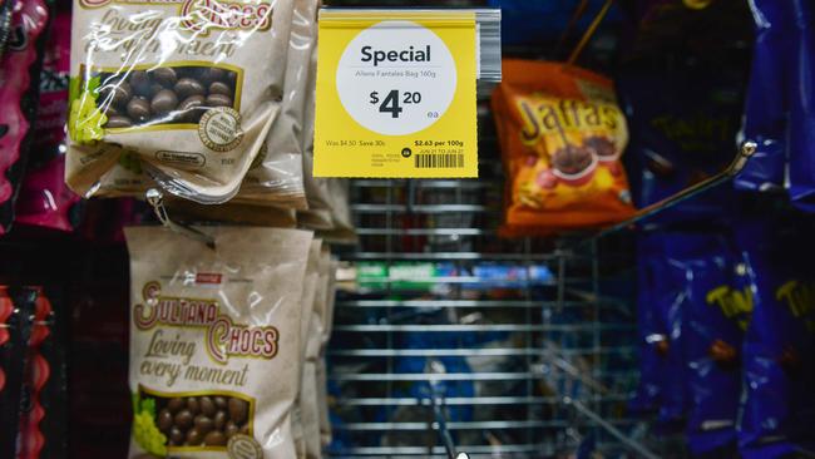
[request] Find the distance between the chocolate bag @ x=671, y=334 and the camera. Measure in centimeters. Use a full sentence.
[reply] The camera is separated from the chocolate bag @ x=671, y=334 by 76.4 cm.
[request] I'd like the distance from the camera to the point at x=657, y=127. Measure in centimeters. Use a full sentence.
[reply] The picture puts the point at x=657, y=127 at a depth of 80.2 cm.
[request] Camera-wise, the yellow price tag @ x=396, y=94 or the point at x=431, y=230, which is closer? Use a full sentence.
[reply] Of the yellow price tag @ x=396, y=94 and the point at x=431, y=230, the lower depth value goes to the yellow price tag @ x=396, y=94.
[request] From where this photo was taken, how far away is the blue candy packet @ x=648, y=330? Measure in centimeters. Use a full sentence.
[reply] In this image, the depth of the blue candy packet @ x=648, y=330 is roughly 79.1 cm.
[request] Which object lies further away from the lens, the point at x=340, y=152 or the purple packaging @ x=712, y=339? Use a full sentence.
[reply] When the point at x=340, y=152 and the purple packaging @ x=712, y=339 are compared by camera distance, the farther is the purple packaging @ x=712, y=339.
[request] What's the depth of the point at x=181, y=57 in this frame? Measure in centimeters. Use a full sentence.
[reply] Measured from the camera, the point at x=181, y=57 is 55.3 cm away.
